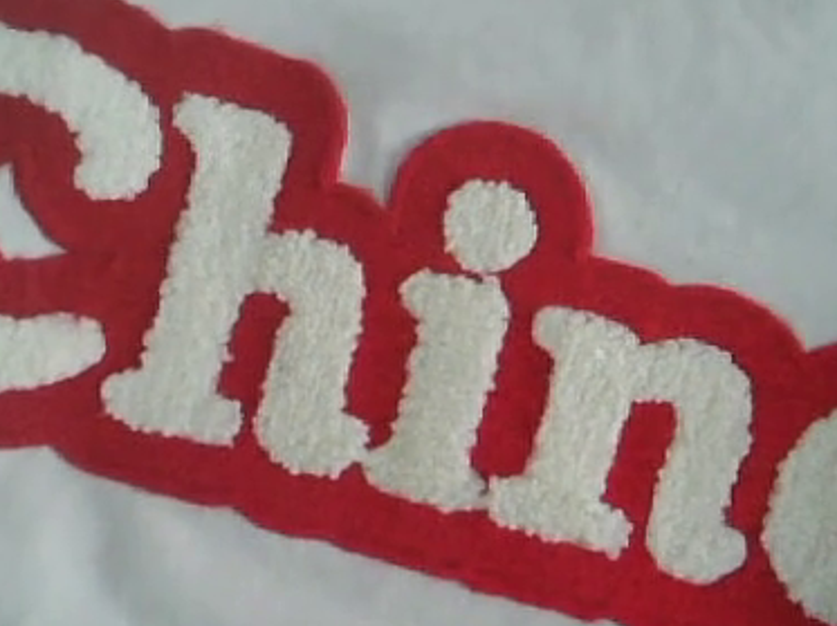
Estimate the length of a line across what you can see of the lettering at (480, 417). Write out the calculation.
Physical size ≈ 8.4 cm
Opposite edges: (435, 573), (558, 149)
Apparent size = √((558 − 435)² + (573 − 149)²) = 441 px
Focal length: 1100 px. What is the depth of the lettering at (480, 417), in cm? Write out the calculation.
Depth = focal length × physical size / apparent size = 1100 × 8.4 / 441 = 21.0 cm
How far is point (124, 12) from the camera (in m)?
0.209
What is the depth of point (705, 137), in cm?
21.1
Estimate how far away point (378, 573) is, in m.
0.211
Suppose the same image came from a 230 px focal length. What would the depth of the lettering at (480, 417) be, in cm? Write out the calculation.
Depth = focal length × physical size / apparent size = 230 × 8.4 / 441 = 4.4 cm
